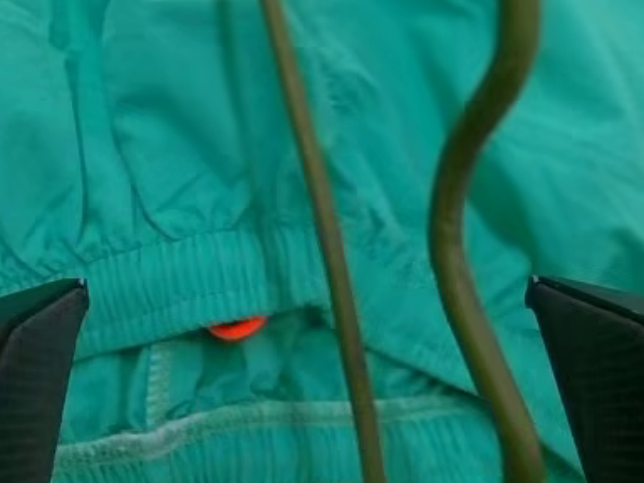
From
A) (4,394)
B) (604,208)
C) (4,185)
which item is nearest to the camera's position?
(4,394)

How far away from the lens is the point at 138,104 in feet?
0.526

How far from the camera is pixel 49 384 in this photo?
0.083 metres

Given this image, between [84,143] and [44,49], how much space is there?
2.8 centimetres

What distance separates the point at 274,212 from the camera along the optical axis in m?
0.169

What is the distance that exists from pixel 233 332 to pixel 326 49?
83mm

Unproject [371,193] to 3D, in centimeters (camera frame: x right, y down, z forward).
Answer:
(1.3, -1.3, 18.0)

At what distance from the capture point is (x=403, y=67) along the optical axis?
19.8 cm

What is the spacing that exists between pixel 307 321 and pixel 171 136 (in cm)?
5.9

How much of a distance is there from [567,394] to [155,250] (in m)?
0.096

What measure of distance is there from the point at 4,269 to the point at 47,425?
0.072 m

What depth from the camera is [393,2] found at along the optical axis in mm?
205

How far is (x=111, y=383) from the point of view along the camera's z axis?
0.498ft

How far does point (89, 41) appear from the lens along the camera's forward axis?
0.535 ft

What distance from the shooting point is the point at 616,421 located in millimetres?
84

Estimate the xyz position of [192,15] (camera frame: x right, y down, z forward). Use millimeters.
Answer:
(-34, -58, 168)

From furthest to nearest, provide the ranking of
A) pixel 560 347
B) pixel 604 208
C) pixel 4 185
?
pixel 604 208
pixel 4 185
pixel 560 347

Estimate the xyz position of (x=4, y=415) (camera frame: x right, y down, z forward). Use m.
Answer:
(-0.034, 0.019, 0.067)

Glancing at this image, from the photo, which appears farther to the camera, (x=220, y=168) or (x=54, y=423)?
(x=220, y=168)

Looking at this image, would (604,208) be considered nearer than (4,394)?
No

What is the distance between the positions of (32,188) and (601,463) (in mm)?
124

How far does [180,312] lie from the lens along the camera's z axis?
155mm

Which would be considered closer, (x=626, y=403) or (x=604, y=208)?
(x=626, y=403)
